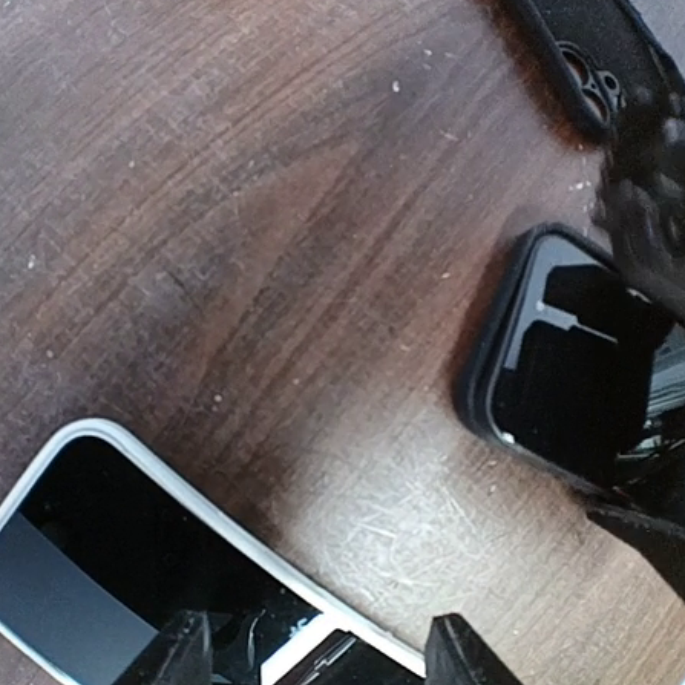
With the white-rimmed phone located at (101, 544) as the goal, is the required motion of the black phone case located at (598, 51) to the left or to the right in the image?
left

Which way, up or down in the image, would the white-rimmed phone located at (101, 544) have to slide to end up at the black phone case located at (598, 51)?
up

